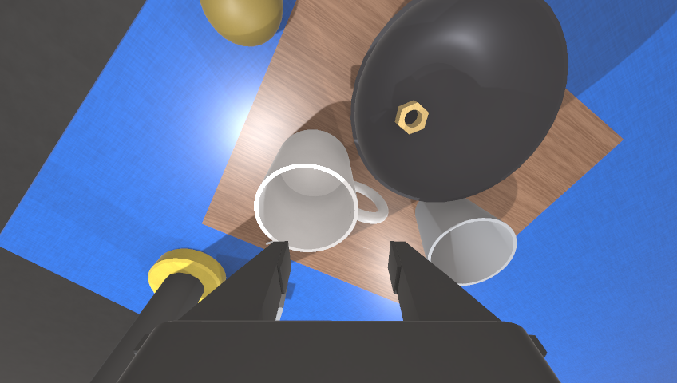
remaining end effector advance to the cup @ 465,242 (cm): 14
remaining end effector advance to the mug @ 313,194 (cm): 16
remaining end effector advance to the nut (cm): 16
remaining end effector advance to the ball (cm): 11
remaining end effector advance to the surface at 584,223 (cm): 18
